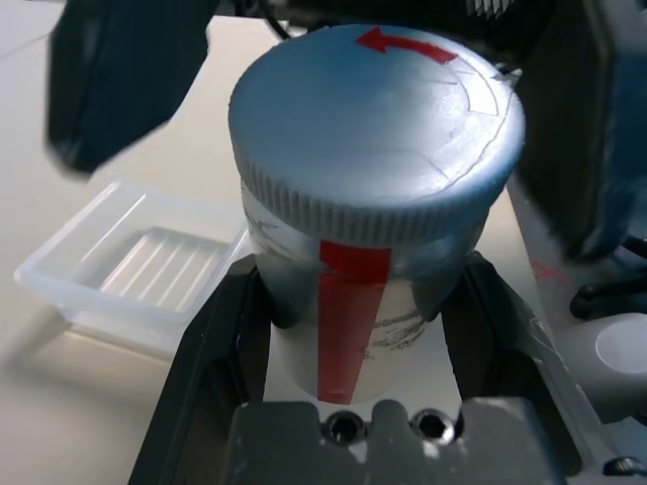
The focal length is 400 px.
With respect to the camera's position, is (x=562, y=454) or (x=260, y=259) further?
(x=260, y=259)

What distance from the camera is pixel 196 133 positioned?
0.38 meters

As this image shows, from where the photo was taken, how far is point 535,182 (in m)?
0.09

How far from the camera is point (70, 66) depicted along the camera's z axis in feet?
0.22

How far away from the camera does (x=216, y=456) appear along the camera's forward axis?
0.08 meters

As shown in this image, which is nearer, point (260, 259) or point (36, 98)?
point (260, 259)

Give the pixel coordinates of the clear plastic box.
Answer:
[132, 267]

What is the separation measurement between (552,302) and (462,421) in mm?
1298

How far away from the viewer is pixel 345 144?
0.06m

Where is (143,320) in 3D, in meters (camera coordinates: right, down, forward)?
(-0.086, 0.036, 0.188)

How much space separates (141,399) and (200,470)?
0.480ft

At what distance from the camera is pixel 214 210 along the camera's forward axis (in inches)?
11.78

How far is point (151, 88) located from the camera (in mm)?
85

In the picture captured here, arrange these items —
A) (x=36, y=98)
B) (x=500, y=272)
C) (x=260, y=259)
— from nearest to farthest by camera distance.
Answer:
(x=260, y=259), (x=500, y=272), (x=36, y=98)

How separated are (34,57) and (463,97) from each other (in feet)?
1.86

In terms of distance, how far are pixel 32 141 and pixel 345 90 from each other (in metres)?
0.38

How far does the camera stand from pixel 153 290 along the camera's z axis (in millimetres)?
241

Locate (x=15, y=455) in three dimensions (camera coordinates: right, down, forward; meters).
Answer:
(-0.133, 0.091, 0.171)
